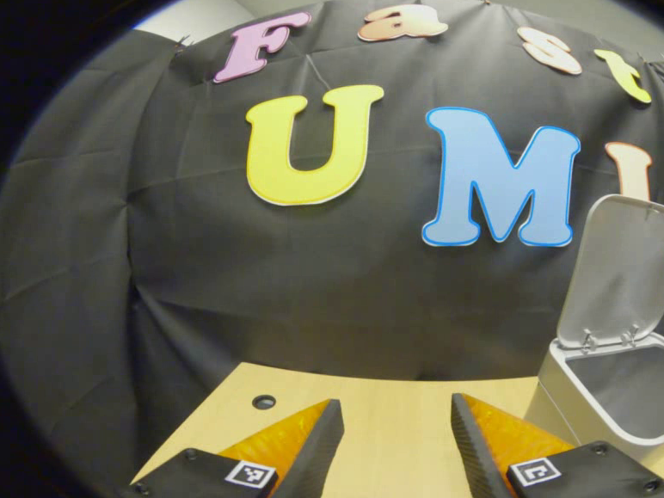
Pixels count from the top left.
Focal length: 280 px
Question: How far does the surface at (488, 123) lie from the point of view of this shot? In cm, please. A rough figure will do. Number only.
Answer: 46

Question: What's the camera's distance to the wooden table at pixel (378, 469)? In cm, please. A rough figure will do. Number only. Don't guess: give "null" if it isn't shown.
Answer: 33

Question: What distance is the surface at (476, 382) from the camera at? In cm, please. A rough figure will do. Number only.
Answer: 55

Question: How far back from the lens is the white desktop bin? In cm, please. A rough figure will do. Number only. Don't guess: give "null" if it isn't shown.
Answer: 17

